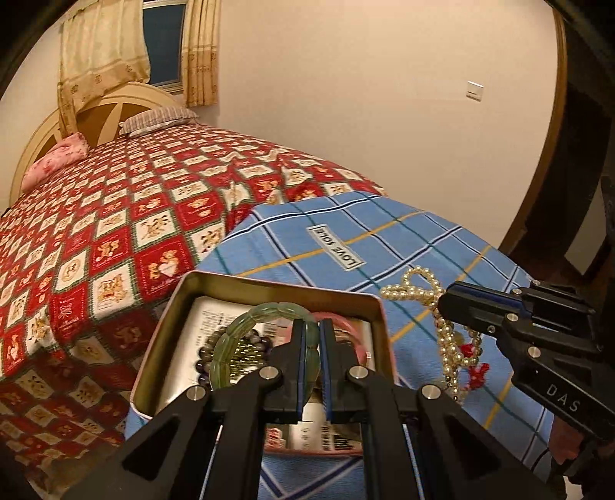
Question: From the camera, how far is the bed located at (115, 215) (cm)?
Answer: 36.8

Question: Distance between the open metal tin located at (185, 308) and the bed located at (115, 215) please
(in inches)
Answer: 13.9

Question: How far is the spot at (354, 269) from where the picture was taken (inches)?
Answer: 12.6

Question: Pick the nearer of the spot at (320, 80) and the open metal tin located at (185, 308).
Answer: open metal tin located at (185, 308)

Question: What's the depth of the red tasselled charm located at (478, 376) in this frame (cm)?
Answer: 19.5

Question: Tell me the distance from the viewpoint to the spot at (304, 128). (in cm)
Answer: 167.3

